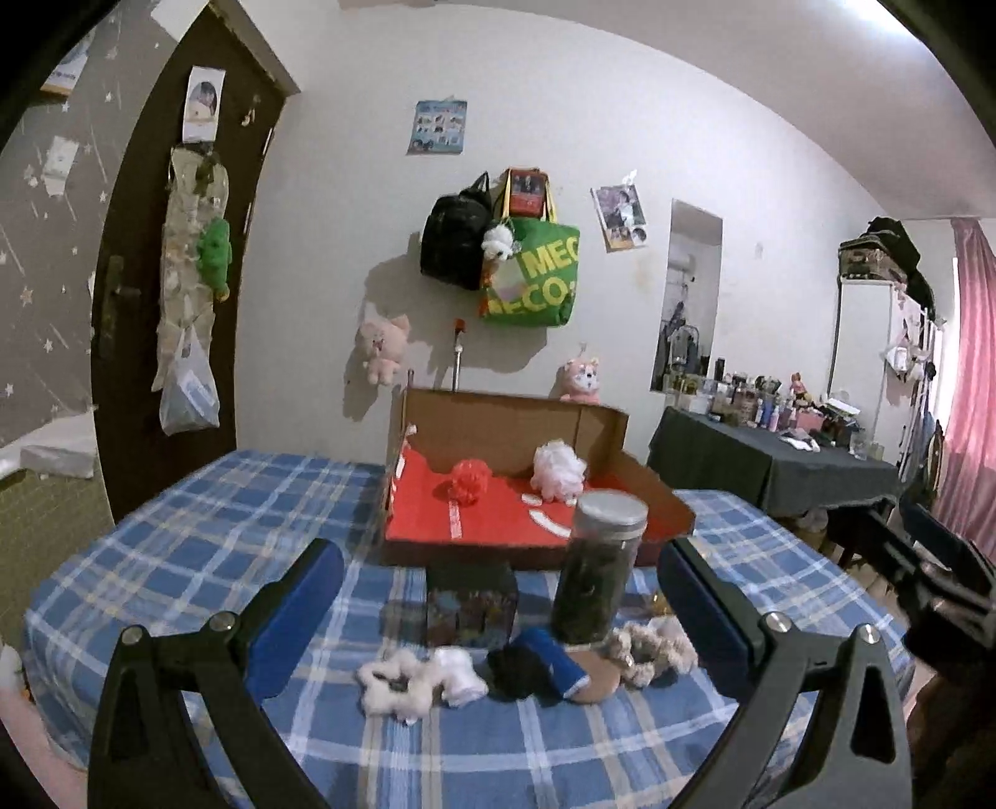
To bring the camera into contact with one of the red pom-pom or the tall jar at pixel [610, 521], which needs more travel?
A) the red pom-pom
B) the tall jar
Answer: A
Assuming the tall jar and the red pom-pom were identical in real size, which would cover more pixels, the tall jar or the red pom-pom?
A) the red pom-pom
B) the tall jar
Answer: B
